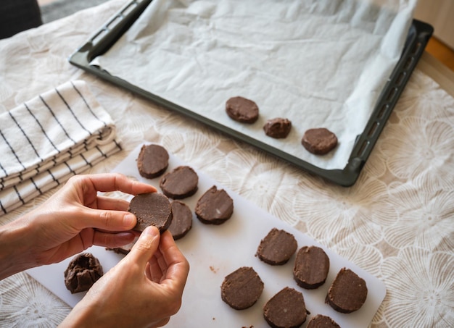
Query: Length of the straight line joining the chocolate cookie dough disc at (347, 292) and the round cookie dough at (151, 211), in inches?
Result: 9.1
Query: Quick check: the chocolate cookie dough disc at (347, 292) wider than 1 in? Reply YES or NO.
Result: YES
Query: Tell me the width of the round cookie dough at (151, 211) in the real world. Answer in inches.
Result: 1.8
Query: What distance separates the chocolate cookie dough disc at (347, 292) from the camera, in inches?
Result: 27.5
